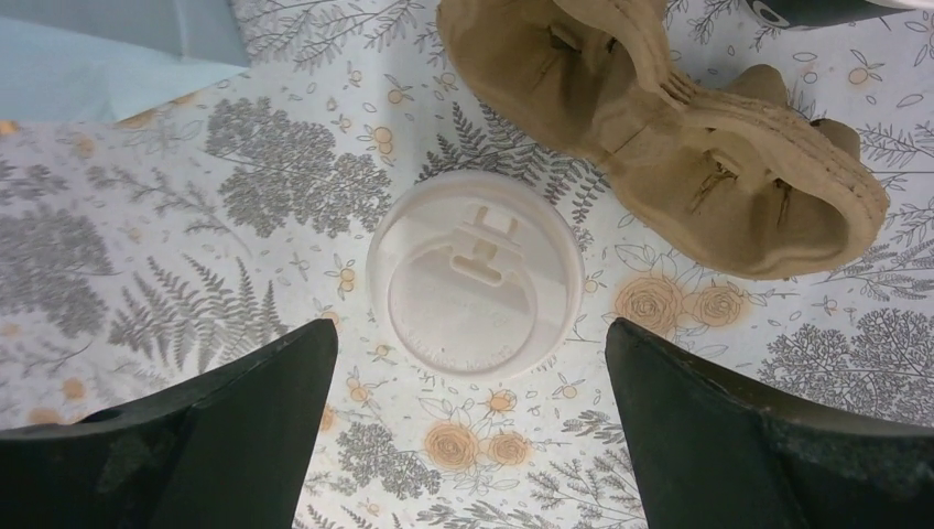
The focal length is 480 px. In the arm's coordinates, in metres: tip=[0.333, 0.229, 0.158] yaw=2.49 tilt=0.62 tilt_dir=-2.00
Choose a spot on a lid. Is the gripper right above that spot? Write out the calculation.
Lid: at (475, 263)
Going straight down, the gripper lands at: (485, 291)
Gap right in the image ~ -0.004 m
Gap up in the image ~ 0.012 m
Image right, in the arm's axes = (cos(yaw), sin(yaw)) = (cos(2.49), sin(2.49)) = (-0.795, 0.606)
Image up, in the arm's axes = (-sin(yaw), cos(yaw)) = (-0.606, -0.795)
Move = gap right * image right + gap up * image up = -0.004 * (-0.795, 0.606) + 0.012 * (-0.606, -0.795) = (-0.004, -0.012) m
Target = tip + move = (0.333, 0.229) + (-0.004, -0.012) = (0.329, 0.217) m
Distance to move = sqrt((-0.004)**2 + (-0.012)**2) = 0.013 m
Lined up (within 0.02 m)? 0.013 < 0.02, so yes
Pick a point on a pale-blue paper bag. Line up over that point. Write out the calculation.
Pale-blue paper bag: at (101, 57)
Going straight down, the gripper lands at: (485, 291)
Gap right in the image ~ -0.187 m
Gap up in the image ~ 0.096 m
Image right, in the arm's axes = (cos(yaw), sin(yaw)) = (cos(2.49), sin(2.49)) = (-0.795, 0.606)
Image up, in the arm's axes = (-sin(yaw), cos(yaw)) = (-0.606, -0.795)
Move = gap right * image right + gap up * image up = -0.187 * (-0.795, 0.606) + 0.096 * (-0.606, -0.795) = (0.090, -0.190) m
Target = tip + move = (0.333, 0.229) + (0.090, -0.190) = (0.423, 0.039) m
Distance to move = sqrt(0.090**2 + (-0.190)**2) = 0.210 m
Lined up to begin with (within 0.02 m)? 0.210 >= 0.02, so no
